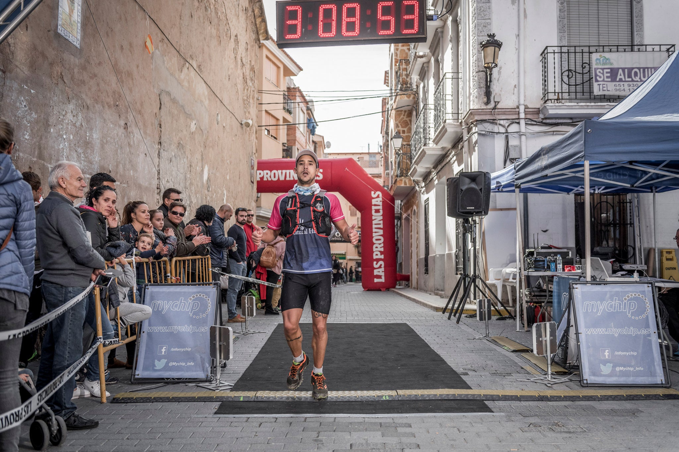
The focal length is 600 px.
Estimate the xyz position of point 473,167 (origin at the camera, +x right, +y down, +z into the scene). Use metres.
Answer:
(3.02, -1.32, 13.39)

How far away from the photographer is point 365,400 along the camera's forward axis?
483 centimetres

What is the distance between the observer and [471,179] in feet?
34.6

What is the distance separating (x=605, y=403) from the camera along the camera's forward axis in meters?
4.79

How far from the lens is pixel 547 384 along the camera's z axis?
5.35 meters

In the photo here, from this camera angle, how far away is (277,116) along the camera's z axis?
124 ft

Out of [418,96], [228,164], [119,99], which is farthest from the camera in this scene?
[418,96]

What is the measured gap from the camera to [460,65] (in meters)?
14.6

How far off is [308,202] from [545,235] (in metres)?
8.57

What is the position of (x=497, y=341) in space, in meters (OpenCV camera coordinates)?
(2.12, 1.56, 8.02)

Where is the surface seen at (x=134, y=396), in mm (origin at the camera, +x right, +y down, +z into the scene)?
(-1695, 1409, 4914)

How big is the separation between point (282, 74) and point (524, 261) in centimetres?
3191

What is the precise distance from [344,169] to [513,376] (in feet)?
49.7

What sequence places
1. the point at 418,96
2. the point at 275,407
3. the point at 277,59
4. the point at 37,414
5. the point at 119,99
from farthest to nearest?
the point at 277,59 → the point at 418,96 → the point at 119,99 → the point at 275,407 → the point at 37,414

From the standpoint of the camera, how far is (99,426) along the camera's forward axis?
163 inches

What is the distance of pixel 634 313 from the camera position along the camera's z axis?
17.7ft

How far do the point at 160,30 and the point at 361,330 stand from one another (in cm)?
676

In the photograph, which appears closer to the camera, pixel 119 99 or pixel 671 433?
pixel 671 433

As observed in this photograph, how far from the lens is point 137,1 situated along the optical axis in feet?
32.8

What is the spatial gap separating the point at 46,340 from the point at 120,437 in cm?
84

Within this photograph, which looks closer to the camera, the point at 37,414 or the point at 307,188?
the point at 37,414

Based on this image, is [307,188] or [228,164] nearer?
[307,188]

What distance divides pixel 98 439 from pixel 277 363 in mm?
2749
